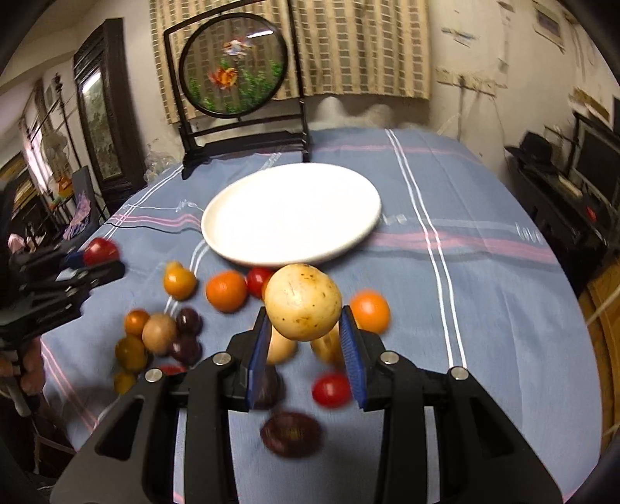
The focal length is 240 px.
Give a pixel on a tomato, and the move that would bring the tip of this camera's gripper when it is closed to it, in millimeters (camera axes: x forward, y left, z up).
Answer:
(331, 390), offset (19, -17, -60)

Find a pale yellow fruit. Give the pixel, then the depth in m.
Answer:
(303, 301), 0.100 m

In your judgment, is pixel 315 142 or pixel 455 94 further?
pixel 455 94

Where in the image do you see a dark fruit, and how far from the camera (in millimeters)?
[291, 434], 130 millimeters

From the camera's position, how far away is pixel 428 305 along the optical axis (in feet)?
0.70

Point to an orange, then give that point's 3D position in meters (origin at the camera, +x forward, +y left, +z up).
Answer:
[369,311], at (0.188, -0.052, -0.048)

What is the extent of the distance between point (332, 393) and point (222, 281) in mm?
152

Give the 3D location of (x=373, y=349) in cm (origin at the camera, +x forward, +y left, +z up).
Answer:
(8.1, -2.4, -3.5)

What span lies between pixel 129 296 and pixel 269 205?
264mm

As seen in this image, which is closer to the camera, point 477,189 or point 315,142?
point 477,189

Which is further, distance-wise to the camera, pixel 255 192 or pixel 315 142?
pixel 315 142

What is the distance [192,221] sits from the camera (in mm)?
363

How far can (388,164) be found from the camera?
44.4cm

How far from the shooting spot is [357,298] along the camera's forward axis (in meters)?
0.20

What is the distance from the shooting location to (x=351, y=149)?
52.6 cm

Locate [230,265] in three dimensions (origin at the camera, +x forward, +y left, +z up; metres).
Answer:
(0.290, 0.097, -0.016)

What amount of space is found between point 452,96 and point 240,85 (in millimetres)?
1004

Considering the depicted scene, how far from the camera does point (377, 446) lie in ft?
0.42

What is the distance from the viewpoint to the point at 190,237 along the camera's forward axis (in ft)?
1.11

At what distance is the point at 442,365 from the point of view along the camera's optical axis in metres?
0.17

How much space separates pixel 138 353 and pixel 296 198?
32.0 cm
